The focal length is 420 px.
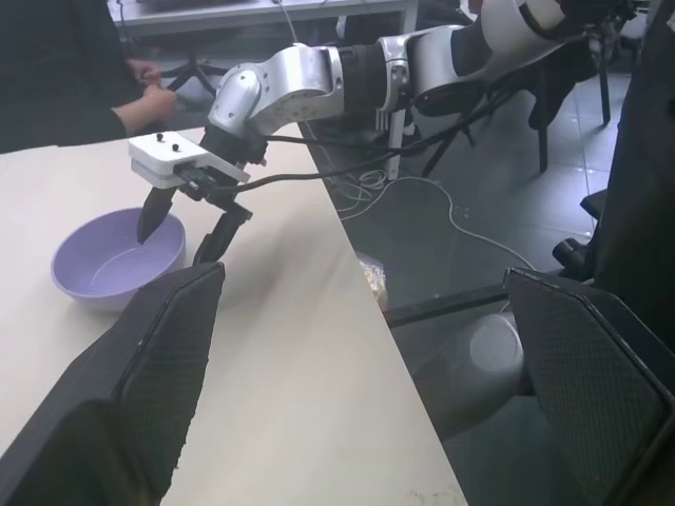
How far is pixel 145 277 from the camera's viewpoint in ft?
1.414

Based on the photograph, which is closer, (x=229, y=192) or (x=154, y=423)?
(x=154, y=423)

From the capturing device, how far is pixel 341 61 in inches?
14.03

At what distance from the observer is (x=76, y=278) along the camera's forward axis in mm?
414

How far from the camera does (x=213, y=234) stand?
1.284 ft

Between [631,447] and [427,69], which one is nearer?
[631,447]

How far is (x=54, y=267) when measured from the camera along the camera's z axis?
15.76 inches

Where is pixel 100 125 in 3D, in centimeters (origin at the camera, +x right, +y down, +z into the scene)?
(-49.0, -26.7, 85.2)

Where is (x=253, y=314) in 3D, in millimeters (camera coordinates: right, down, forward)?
(-84, 60, 416)

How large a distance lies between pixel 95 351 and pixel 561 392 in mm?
82

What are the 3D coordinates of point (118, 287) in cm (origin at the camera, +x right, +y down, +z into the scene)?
(-22.5, 3.4, 42.5)

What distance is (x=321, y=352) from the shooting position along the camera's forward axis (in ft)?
1.266

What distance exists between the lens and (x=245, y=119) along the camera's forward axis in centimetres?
35.7

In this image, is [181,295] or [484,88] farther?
[484,88]

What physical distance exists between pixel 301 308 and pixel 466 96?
25.3 centimetres

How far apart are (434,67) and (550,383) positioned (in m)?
0.332

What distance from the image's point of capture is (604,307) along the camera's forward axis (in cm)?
7.2

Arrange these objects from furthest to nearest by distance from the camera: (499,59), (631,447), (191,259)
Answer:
(191,259) > (499,59) > (631,447)

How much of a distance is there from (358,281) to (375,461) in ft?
0.609

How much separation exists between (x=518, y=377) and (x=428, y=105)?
12.34 inches

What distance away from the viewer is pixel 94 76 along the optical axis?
33.79 inches

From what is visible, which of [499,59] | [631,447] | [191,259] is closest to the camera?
[631,447]
